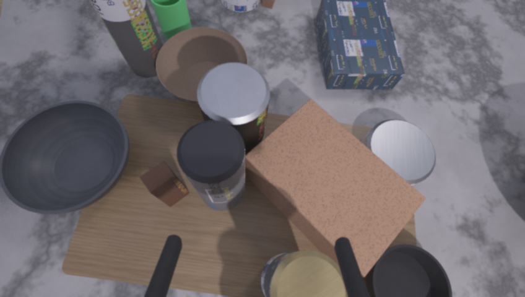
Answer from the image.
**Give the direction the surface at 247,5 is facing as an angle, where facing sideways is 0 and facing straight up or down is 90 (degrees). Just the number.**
0

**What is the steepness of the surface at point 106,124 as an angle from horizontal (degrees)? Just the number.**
48

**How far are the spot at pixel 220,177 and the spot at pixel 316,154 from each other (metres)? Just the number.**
0.124

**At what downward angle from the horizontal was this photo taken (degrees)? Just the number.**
68

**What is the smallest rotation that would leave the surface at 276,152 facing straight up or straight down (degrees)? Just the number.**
0

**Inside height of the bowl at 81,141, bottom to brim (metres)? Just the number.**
0.038

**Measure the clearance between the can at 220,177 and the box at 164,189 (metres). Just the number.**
0.013

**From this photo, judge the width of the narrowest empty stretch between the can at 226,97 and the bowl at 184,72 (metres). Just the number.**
0.011

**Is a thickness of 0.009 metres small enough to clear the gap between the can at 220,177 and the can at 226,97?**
Nope.

